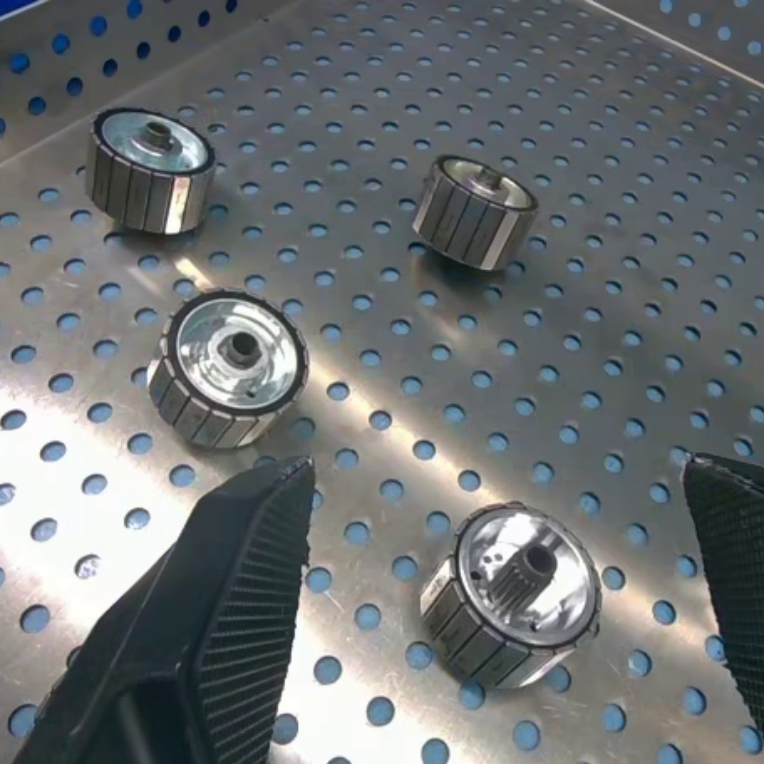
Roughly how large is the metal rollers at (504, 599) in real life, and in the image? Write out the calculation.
Real size ≈ 4.3 cm
Edge pixels: (445, 659), (571, 533)
Size in the image = √((571 − 445)² + (659 − 533)²) = 178 px
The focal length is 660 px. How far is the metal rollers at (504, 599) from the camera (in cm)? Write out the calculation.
Depth = focal length × real size / size in the image = 660 × 4.3 / 178 = 15.9 cm
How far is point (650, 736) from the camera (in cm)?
16.3
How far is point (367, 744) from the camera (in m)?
0.152
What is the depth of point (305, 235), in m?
0.231
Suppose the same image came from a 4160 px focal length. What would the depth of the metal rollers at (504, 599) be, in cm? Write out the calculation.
Depth = focal length × real size / size in the image = 4160 × 4.3 / 178 = 100.5 cm
